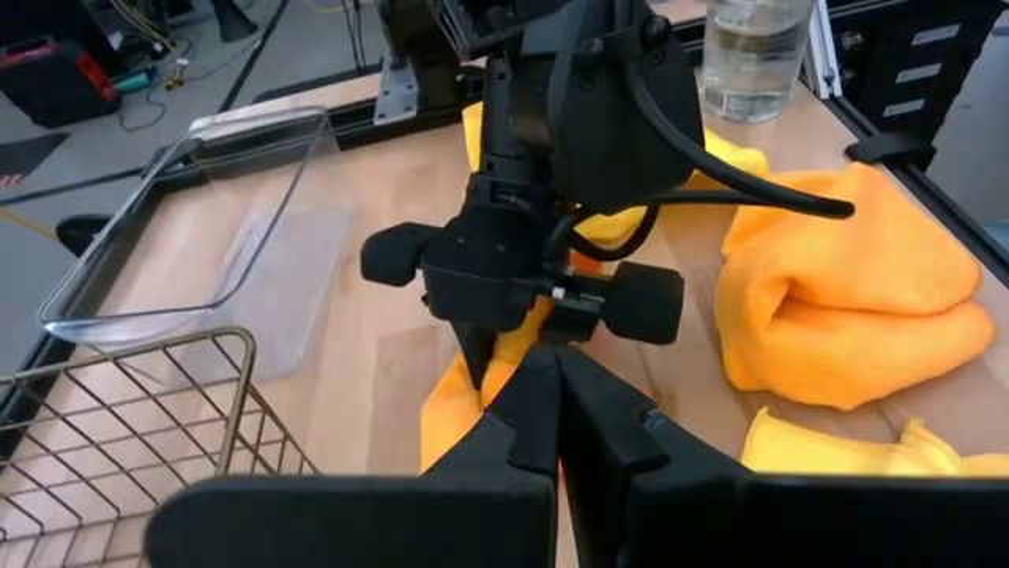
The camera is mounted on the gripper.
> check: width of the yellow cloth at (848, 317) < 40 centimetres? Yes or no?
Yes
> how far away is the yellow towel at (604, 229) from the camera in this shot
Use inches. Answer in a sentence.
From the lens, the yellow towel at (604, 229) is about 16.0 inches away.
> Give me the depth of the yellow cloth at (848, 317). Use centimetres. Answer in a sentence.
The estimated depth of the yellow cloth at (848, 317) from the camera is 29.7 centimetres.
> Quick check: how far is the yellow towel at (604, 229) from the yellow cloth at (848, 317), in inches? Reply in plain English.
Straight-line distance, the yellow towel at (604, 229) to the yellow cloth at (848, 317): 6.9 inches.
